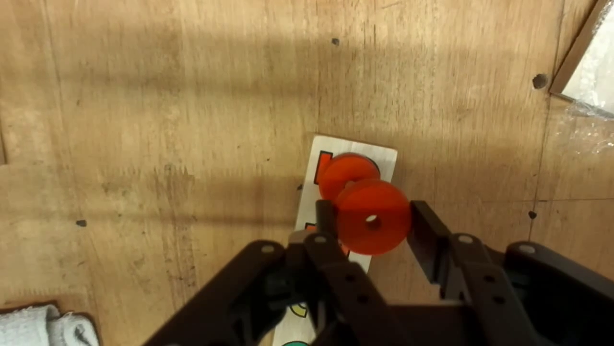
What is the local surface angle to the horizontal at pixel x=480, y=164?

0°

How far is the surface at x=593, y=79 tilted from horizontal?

13°

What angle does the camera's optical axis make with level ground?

76°

